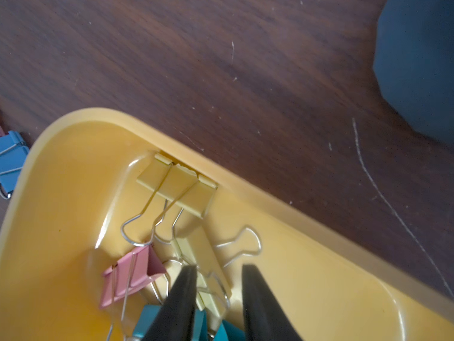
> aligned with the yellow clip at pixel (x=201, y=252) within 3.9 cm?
Yes.
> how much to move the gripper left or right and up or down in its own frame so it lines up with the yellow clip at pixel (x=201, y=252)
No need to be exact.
0.01 m to the left / 0.03 m down.
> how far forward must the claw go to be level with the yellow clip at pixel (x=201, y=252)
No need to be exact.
0.04 m.
